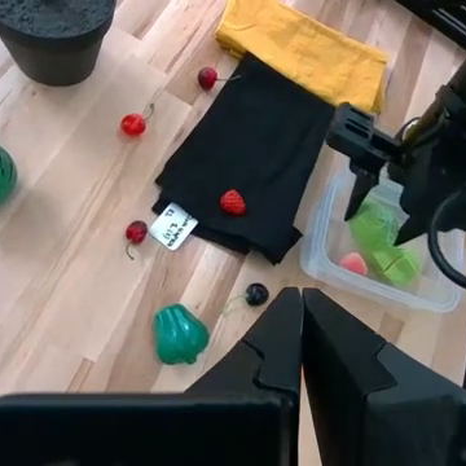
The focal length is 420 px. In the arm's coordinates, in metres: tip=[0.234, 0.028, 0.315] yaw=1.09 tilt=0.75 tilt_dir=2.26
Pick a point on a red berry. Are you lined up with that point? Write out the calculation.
Red berry: pixel (231, 202)
Spot straight below the gripper: (166, 360)
Gap right in the image ≈ 0.057 m
Gap up in the image ≈ 0.166 m
Image right, in the arm's axes = (cos(yaw), sin(yaw)) = (cos(1.09), sin(1.09)) = (0.462, 0.887)
Image up, in the arm's axes = (-sin(yaw), cos(yaw)) = (-0.887, 0.462)
Move = gap right · image right + gap up · image up = 0.057 · (0.462, 0.887) + 0.166 · (-0.887, 0.462) = (-0.121, 0.127) m
Goal = tip + move = (0.234, 0.028) + (-0.121, 0.127) = (0.113, 0.155) m
Distance to move = √((-0.121)² + 0.127²) = 0.175 m
Lined up (within 0.02 m)? 0.175 ≥ 0.02, so no
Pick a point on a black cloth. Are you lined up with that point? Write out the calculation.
Black cloth: pixel (253, 155)
Spot straight below the gripper: (166, 360)
Gap right in the image ≈ 0.084 m
Gap up in the image ≈ 0.234 m
Image right, in the arm's axes = (cos(yaw), sin(yaw)) = (cos(1.09), sin(1.09)) = (0.462, 0.887)
Image up, in the arm's axes = (-sin(yaw), cos(yaw)) = (-0.887, 0.462)
Move = gap right · image right + gap up · image up = 0.084 · (0.462, 0.887) + 0.234 · (-0.887, 0.462) = (-0.169, 0.183) m
Goal = tip + move = (0.234, 0.028) + (-0.169, 0.183) = (0.065, 0.211) m
Distance to move = √((-0.169)² + 0.183²) = 0.249 m
Lined up (within 0.02 m)? 0.249 ≥ 0.02, so no
